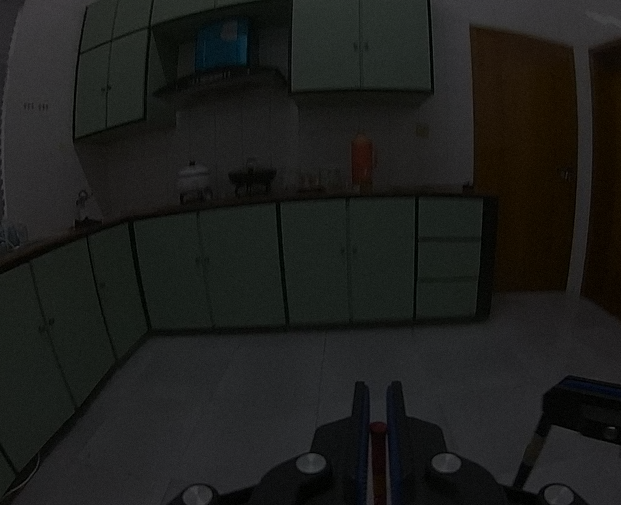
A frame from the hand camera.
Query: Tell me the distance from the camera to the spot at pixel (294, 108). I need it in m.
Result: The spot at pixel (294, 108) sits about 2.38 meters away.
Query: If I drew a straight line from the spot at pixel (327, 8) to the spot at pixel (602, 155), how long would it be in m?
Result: The distance is about 2.21 meters.
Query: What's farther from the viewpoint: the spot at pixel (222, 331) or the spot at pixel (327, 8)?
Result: Farther: the spot at pixel (222, 331)
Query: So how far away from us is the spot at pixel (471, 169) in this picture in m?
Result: Its depth is about 2.35 meters.
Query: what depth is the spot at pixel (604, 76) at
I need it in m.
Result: It's 1.90 meters away.
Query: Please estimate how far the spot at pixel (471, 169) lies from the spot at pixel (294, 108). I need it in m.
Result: roughly 1.30 meters
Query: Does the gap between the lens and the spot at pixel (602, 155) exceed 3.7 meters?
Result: nope
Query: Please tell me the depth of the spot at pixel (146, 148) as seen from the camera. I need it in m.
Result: Estimated at 2.52 meters.
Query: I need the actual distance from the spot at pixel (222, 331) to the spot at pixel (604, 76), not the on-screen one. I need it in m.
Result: It comes to 3.37 meters.
